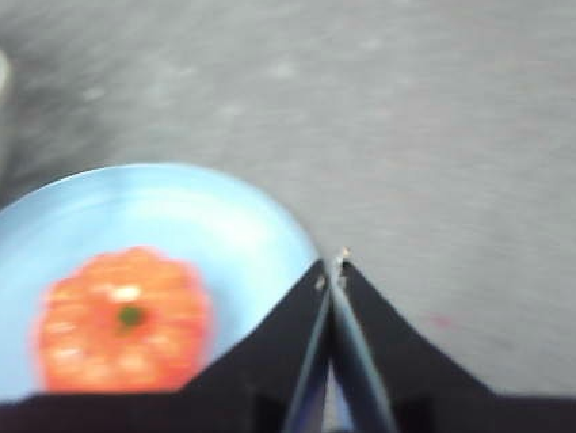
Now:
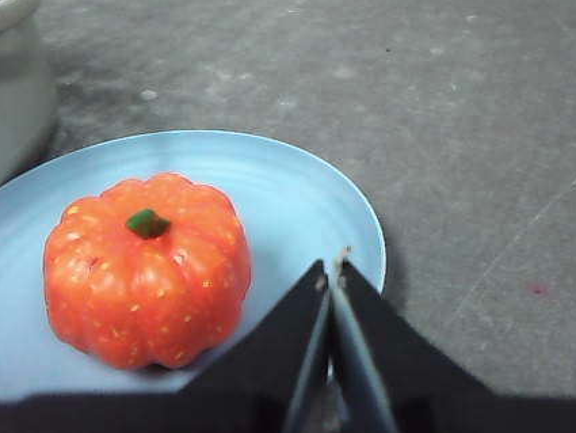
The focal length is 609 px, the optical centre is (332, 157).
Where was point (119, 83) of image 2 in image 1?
[58, 78]
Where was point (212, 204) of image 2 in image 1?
[180, 285]
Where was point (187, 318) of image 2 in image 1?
hidden
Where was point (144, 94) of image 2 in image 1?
[86, 94]
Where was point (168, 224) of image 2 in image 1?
[147, 313]
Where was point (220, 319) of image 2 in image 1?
hidden
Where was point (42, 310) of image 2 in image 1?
[26, 356]
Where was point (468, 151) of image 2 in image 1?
[395, 172]
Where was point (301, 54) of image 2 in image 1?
[241, 44]
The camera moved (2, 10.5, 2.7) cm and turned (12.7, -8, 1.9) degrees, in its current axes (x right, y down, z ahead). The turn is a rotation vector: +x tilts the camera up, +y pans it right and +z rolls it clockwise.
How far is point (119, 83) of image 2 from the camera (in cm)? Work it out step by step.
Same point in image 1: (58, 78)
Lens distortion: small
Without the rotation = (58, 78) rotated by (-12.7, 8, -1.9) degrees = (155, 222)
Disparity in y = 222 - 83 = 139 px
Pixels from centre = 222 - 157 = 65 px
Depth = (focal length · move down - pixels from centre · move ahead) / disparity = (609 · 10.5 - 65 · 2.7) / 139 = (6394.5 - 175.5) / 139 = 6219 / 139 = 44.7 cm
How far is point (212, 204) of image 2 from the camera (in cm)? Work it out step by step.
Same point in image 1: (180, 285)
Lens distortion: small
Without the rotation = (180, 285) rotated by (-12.7, 8, -1.9) degrees = (267, 434)
Disparity in y = 434 - 204 = 230 px
Pixels from centre = 434 - 157 = 277 px
Depth = (focal length · move down - pixels from centre · move ahead) / disparity = (609 · 10.5 - 277 · 2.7) / 230 = (6394.5 - 747.9) / 230 = 5646.6 / 230 = 24.6 cm
